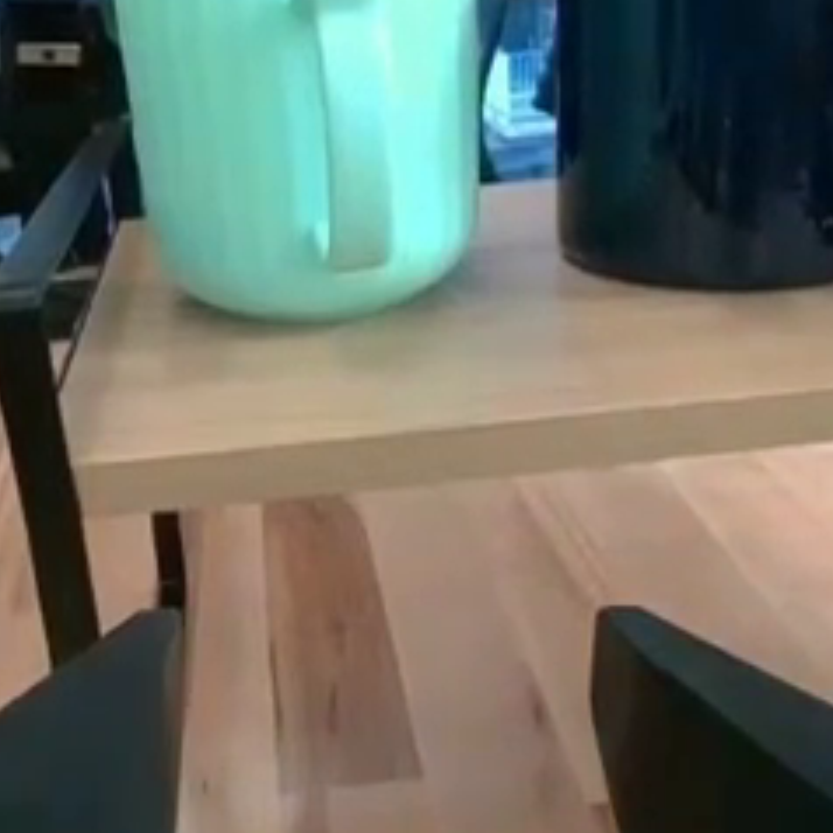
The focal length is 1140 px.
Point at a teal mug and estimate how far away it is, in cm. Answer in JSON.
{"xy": [299, 43], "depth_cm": 23.2}
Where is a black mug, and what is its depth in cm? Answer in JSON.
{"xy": [775, 1], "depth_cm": 23.5}
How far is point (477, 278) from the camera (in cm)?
29.0
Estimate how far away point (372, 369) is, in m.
0.245
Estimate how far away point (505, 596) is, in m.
0.423
